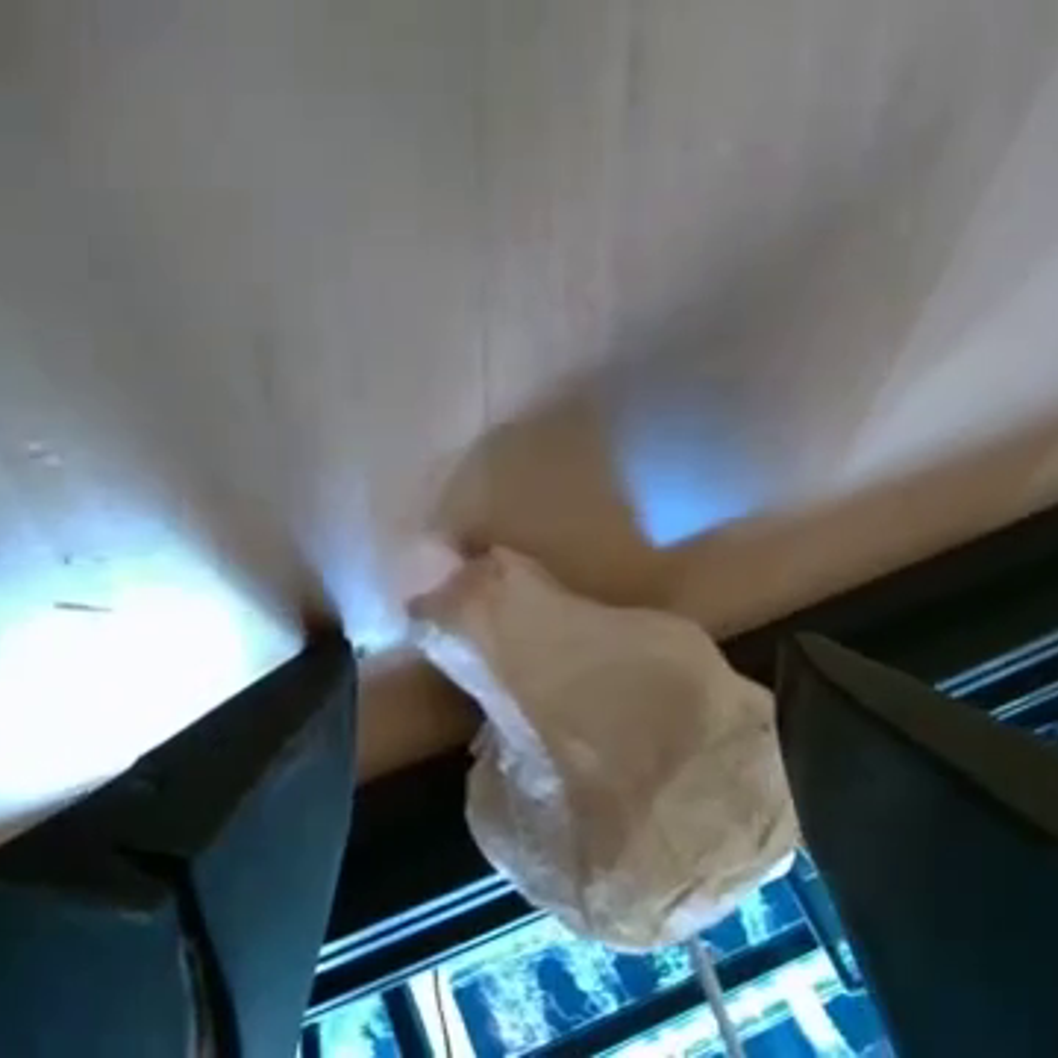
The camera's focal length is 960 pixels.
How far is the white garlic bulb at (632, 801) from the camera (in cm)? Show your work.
Real span ≈ 4.1 cm
Opposite edges: (574, 595), (672, 943)
Apparent span = √((672 - 574)² + (943 - 595)²) = 362 px
Depth = focal length · real span / apparent span = 960 · 4.1 / 362 = 10.9 cm
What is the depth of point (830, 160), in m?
0.074
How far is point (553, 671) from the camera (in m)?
0.105
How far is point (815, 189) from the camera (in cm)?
7.7
